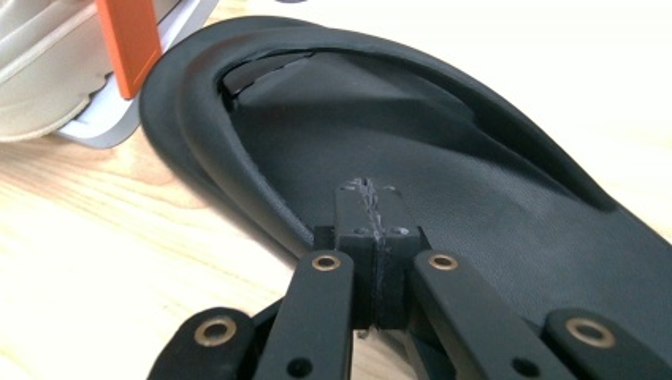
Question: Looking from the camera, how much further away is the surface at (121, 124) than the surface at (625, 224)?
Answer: 0.079 m.

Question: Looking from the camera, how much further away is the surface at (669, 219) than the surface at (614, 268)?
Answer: 0.025 m.

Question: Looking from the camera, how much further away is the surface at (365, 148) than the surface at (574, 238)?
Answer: 0.047 m.

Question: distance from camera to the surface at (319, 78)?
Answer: 0.184 m.

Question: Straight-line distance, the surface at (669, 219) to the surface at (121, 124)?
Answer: 0.275 m.

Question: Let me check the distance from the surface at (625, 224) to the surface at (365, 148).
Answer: 0.107 m.

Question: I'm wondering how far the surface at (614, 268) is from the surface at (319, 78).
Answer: 0.151 m.

